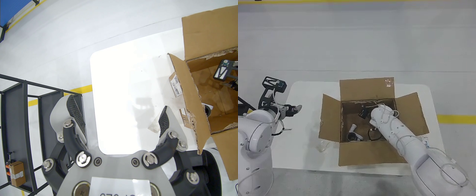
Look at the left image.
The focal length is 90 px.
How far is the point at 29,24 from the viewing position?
1.826m

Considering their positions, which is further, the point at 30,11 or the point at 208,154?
the point at 30,11

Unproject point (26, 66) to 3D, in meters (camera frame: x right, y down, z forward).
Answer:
(-1.769, -0.665, 1.659)

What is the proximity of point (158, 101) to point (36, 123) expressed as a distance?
6.075ft

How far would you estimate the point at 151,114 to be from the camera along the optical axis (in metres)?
0.425

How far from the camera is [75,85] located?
1.292m

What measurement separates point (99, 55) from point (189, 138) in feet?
2.033

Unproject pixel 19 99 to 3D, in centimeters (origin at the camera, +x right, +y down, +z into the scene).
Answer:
(-71.3, -0.6, 61.5)

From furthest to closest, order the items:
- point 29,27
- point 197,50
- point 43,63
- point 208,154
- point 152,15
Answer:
point 29,27 → point 43,63 → point 152,15 → point 208,154 → point 197,50

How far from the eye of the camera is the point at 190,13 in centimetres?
99.3

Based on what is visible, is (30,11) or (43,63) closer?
(43,63)

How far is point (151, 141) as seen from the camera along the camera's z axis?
41.0cm

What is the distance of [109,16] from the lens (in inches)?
50.64

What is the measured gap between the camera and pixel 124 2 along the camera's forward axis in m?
1.242

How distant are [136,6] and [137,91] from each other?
1.512 meters

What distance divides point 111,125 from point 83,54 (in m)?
1.262

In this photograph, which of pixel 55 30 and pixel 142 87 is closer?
pixel 142 87

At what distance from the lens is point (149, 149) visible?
1.339 feet

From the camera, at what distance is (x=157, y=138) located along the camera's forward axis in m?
0.405

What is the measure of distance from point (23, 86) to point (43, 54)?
1.402m

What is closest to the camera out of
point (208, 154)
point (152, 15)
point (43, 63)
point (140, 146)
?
point (140, 146)

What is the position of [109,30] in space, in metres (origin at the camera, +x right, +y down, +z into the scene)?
(-0.091, -0.997, 1.257)

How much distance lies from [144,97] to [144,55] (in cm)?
22.3
